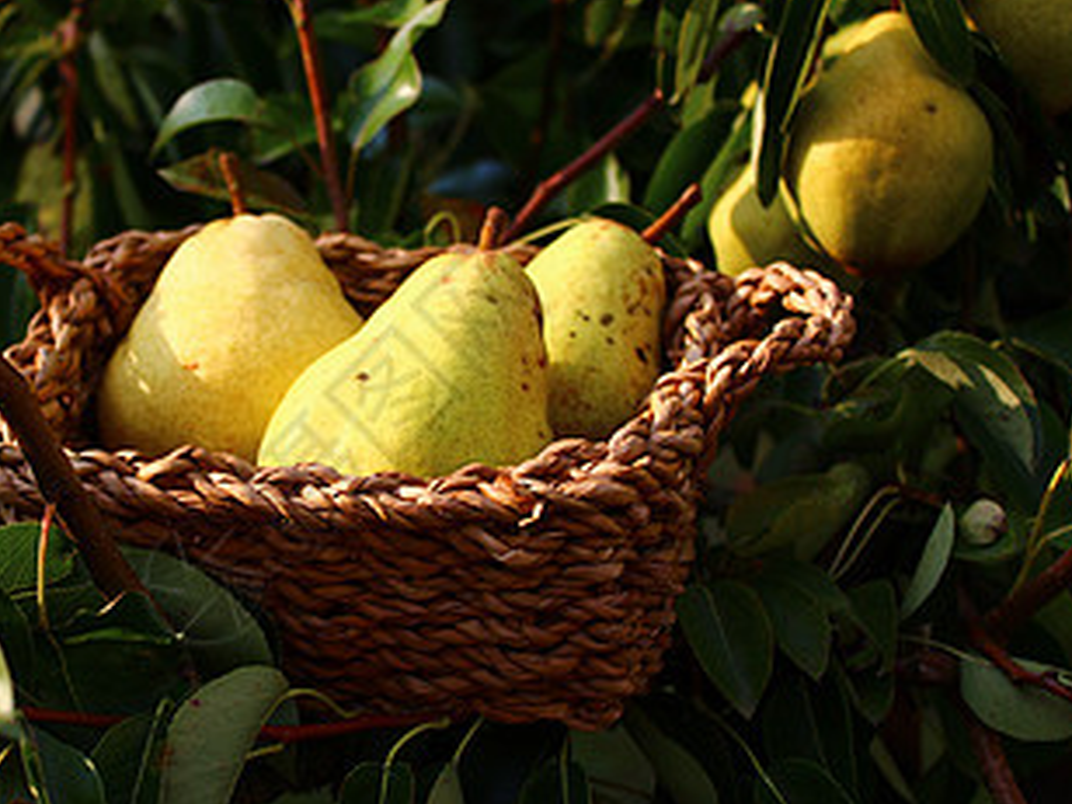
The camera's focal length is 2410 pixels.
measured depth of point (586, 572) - 64.3 centimetres.
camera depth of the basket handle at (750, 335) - 77.3 centimetres.
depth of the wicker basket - 64.1 centimetres.
